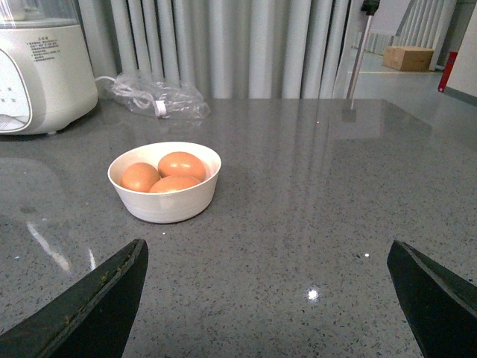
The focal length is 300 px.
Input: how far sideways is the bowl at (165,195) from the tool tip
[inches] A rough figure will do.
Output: Close to 3 in to the left.
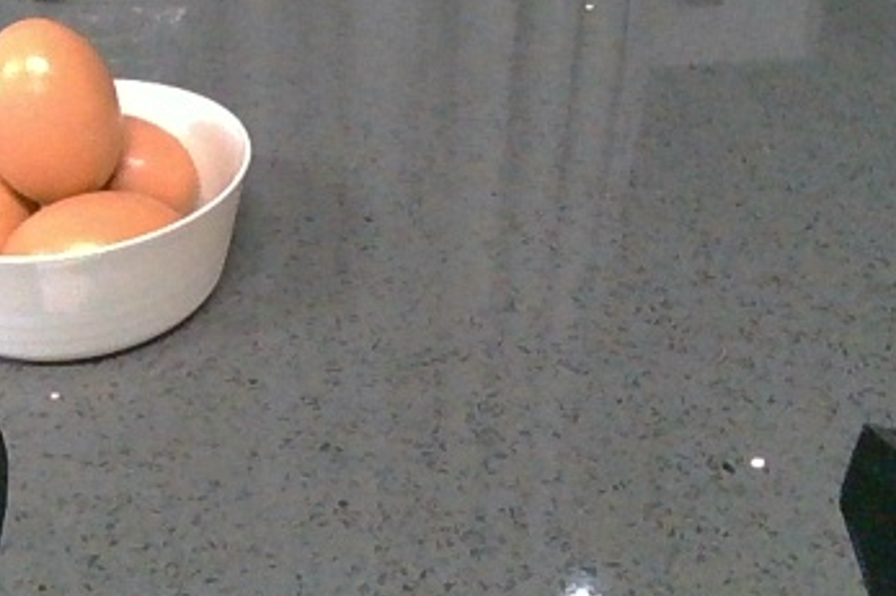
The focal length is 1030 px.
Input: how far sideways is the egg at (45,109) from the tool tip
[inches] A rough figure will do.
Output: Close to 4 in to the left.
